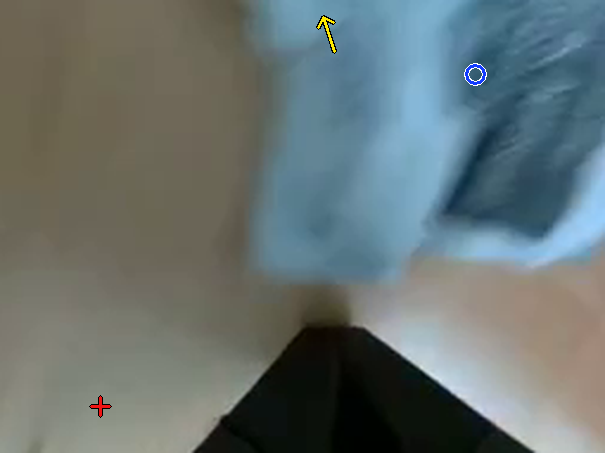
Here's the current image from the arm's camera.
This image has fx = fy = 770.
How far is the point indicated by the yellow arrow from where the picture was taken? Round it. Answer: about 7cm
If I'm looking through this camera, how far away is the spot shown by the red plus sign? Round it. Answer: about 9cm
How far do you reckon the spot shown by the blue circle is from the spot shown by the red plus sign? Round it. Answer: about 6cm
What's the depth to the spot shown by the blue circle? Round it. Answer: about 8cm
